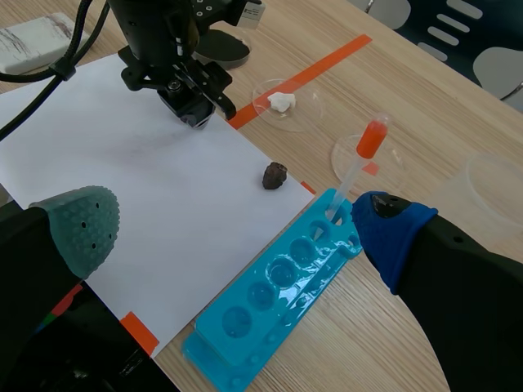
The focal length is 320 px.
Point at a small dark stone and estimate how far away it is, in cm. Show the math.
Pixel: (274, 175)
Endpoints: (271, 189), (279, 163)
Size in pixels = √((279 − 271)² + (189 − 163)²) = 27 px
Actual size ≈ 2.8 cm
Distance = focal length × actual size / size in pixels = 320 × 2.8 / 27 = 33.2 cm
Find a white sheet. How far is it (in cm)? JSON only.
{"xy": [198, 212], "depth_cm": 30.5}
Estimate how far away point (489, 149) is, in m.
0.446
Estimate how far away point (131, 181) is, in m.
0.307
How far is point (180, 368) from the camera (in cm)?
23.7
